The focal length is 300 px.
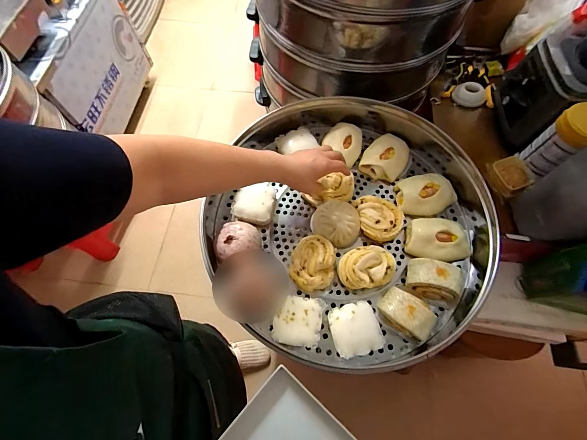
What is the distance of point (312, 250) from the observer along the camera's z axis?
56.9 centimetres

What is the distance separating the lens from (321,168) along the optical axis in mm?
505

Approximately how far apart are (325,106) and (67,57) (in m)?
1.21

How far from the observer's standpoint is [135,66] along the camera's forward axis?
1.65 meters

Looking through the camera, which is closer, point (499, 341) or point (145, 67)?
point (499, 341)

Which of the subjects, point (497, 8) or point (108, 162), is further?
point (497, 8)

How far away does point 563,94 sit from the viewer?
2.256 feet

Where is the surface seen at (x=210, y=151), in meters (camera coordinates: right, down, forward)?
(-0.105, -0.087, 0.384)

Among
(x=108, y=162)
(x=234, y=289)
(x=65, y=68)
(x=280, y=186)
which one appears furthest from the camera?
(x=65, y=68)

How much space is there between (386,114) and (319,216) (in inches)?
11.16

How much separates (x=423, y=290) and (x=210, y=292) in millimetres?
1010

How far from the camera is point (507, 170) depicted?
2.455ft

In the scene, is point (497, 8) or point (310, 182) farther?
point (497, 8)

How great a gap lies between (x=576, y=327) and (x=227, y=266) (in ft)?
2.86

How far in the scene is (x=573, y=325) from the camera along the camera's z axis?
0.75 meters

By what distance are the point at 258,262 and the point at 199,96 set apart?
1586 millimetres

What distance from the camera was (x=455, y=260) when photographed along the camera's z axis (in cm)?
58.0

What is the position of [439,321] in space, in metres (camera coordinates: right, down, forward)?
(0.262, 0.181, 0.538)

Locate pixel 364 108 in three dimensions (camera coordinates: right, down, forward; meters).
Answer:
(0.155, -0.242, 0.654)

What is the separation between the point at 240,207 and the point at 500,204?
651mm

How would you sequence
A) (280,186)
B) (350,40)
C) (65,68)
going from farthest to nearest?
(65,68) > (350,40) > (280,186)

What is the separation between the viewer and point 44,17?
3.813 ft

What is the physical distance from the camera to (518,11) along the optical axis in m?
0.86
